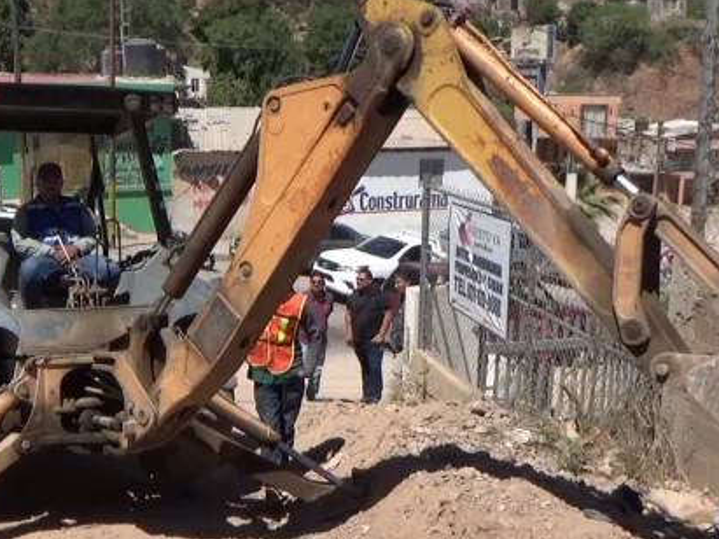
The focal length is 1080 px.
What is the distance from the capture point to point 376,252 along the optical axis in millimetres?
20828

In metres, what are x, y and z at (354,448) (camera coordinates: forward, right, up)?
(7.65, -0.04, -1.26)

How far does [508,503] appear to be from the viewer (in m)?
5.79

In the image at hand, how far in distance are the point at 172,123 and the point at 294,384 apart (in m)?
18.9

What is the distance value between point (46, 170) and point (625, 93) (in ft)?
186

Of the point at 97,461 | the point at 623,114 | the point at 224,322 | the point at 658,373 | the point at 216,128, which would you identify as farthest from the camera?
the point at 623,114

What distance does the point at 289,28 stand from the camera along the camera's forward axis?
2360 inches

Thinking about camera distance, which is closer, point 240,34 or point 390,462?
point 390,462

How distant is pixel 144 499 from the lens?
7159 millimetres

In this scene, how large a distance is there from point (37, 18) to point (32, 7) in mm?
6332

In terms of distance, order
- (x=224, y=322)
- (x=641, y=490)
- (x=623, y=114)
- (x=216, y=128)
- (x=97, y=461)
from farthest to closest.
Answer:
(x=623, y=114) → (x=216, y=128) → (x=97, y=461) → (x=641, y=490) → (x=224, y=322)

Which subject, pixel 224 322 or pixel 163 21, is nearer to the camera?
pixel 224 322

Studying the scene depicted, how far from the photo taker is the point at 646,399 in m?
7.16

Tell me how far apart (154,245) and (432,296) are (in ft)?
13.4

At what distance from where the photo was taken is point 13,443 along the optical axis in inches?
234

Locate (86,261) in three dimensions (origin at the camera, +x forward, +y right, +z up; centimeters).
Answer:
(670, -171, 5)

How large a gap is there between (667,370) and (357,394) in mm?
8856

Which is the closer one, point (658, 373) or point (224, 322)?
point (658, 373)

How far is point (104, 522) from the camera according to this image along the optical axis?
6557 millimetres

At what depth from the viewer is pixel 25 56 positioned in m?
53.0

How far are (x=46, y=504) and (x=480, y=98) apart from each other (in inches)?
163

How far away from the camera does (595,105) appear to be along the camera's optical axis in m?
38.6

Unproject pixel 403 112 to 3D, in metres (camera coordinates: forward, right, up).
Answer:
(4.95, 0.20, 0.71)
